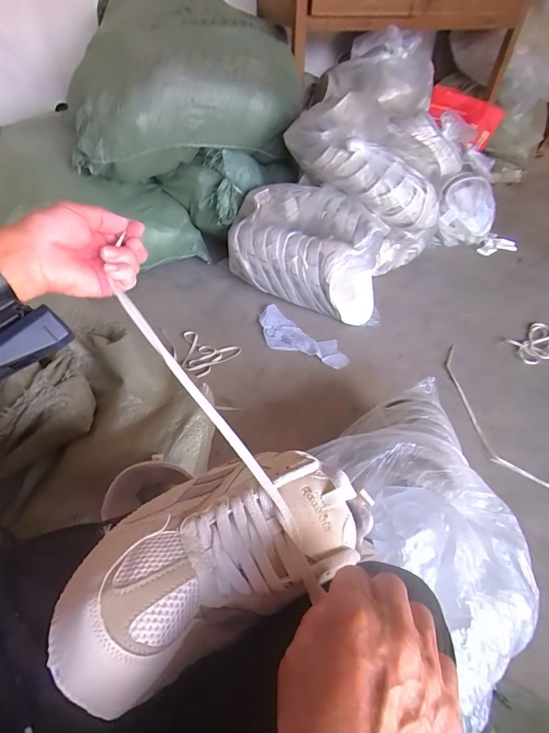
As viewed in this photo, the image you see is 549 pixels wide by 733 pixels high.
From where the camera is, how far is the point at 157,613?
20.9cm

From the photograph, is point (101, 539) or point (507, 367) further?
point (507, 367)

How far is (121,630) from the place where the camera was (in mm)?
199

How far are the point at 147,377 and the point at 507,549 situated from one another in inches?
22.07

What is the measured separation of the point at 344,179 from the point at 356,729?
3.406 ft

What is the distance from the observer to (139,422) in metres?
0.580

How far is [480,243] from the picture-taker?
132.3 centimetres

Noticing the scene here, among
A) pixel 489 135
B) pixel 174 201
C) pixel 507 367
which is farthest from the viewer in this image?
pixel 489 135

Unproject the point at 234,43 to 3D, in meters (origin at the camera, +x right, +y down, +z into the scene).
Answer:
(-0.114, -0.922, 1.060)

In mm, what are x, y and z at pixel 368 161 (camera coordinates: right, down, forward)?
(232, -503, 913)

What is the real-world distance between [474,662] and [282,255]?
2.967ft

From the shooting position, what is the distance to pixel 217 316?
43.92 inches

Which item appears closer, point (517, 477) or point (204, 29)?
point (517, 477)

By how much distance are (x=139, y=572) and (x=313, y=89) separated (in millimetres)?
1768

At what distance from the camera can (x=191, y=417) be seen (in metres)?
0.583

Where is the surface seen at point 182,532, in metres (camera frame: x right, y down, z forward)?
(-0.062, 0.111, 0.248)

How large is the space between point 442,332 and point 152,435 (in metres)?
0.844

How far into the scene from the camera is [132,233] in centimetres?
36.1

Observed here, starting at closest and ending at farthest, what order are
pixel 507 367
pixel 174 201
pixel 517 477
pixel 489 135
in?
pixel 517 477
pixel 507 367
pixel 174 201
pixel 489 135

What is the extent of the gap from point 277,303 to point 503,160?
122.0 cm

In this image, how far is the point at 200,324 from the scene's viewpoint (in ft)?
3.586

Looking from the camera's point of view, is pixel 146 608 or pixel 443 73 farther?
pixel 443 73

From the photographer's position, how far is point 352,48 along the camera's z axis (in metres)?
1.404
